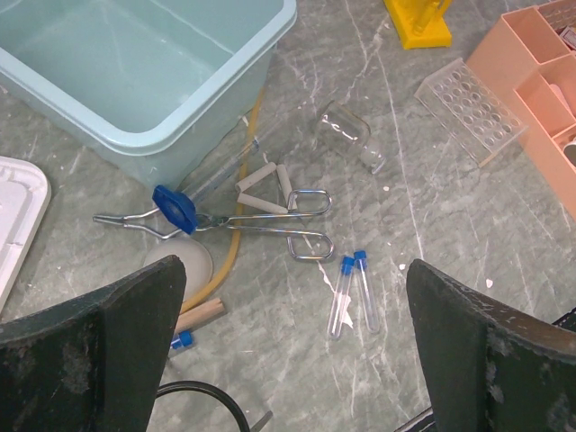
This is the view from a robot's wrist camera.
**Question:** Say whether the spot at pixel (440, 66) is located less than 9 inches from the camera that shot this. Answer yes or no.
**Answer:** no

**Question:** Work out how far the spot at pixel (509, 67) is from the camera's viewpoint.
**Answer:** 19.1 inches

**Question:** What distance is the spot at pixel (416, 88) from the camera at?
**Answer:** 20.5 inches

